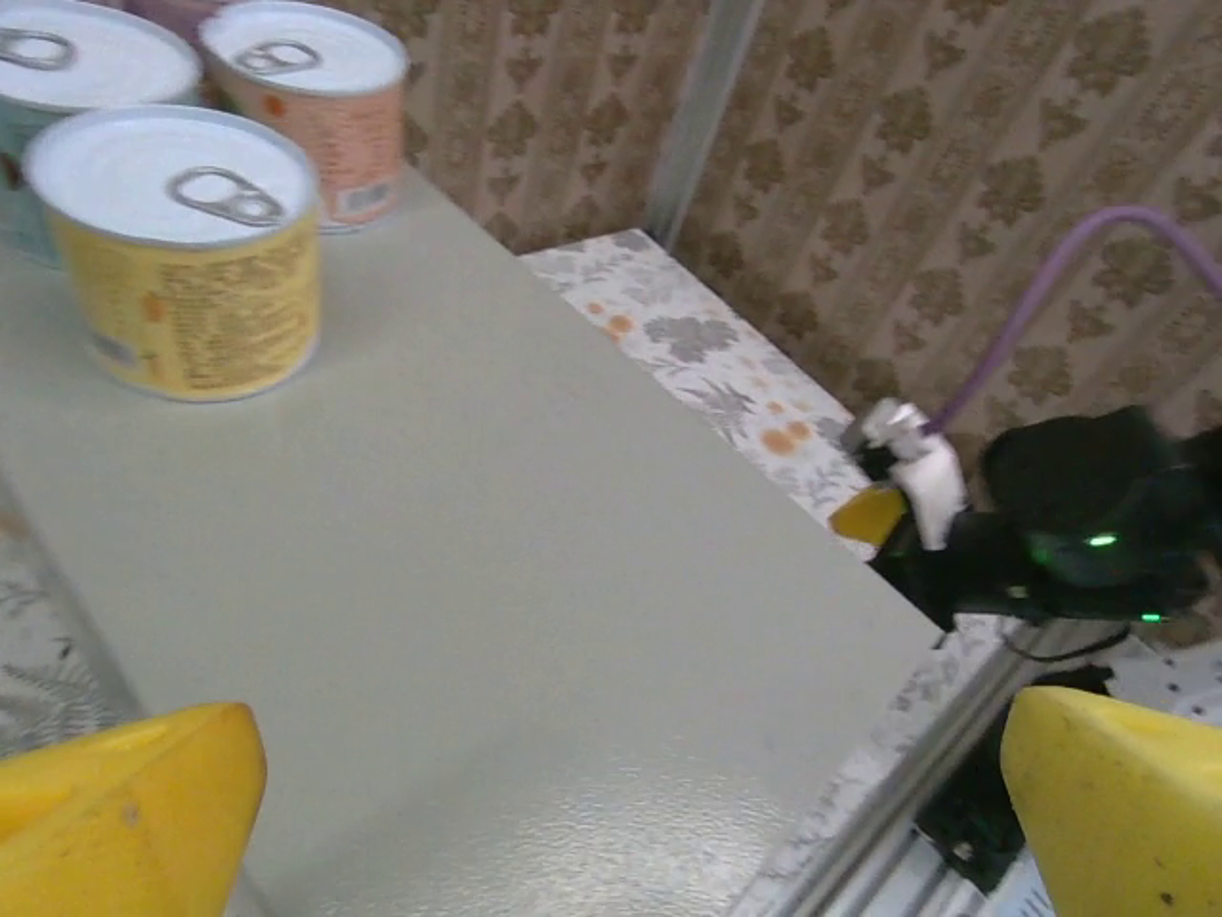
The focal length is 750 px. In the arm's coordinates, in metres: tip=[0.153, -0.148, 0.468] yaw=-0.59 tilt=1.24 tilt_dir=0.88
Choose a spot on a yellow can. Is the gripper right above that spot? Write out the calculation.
Yellow can: at (182, 258)
Going straight down, the gripper lands: below the image
Error right in the image ~ -0.115 m
Error up in the image ~ 0.142 m
Image right, in the arm's axes = (cos(yaw), sin(yaw)) = (cos(-0.59), sin(-0.59)) = (0.831, -0.556)
Image up, in the arm's axes = (-sin(yaw), cos(yaw)) = (0.556, 0.831)
Move = error right * image right + error up * image up = -0.115 * (0.831, -0.556) + 0.142 * (0.556, 0.831) = (-0.017, 0.182) m
Target = tip + move = (0.153, -0.148) + (-0.017, 0.182) = (0.136, 0.034) m
Length of the move = sqrt((-0.017)**2 + 0.182**2) = 0.183 m
Lined up (within 0.02 m)? 0.183 >= 0.02, so no
